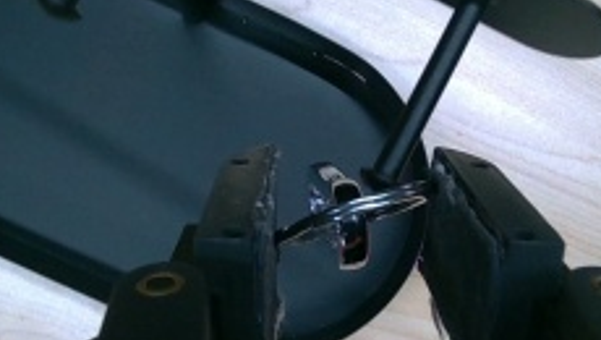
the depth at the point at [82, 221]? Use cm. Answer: 28.6 cm
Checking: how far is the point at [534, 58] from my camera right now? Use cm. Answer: 30.1 cm
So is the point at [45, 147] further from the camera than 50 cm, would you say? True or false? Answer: false
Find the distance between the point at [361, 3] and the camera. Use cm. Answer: 29.8 cm
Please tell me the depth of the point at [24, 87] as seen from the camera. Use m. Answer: 0.286 m
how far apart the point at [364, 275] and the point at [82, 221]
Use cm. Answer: 14.5 cm
